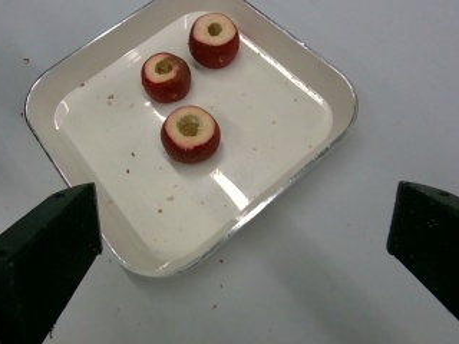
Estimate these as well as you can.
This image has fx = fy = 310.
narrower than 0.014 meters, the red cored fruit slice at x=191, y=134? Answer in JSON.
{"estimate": false}
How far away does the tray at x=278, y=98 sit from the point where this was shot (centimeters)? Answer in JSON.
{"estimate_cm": 18.4}
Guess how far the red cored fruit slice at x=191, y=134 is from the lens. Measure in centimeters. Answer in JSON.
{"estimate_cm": 16.3}
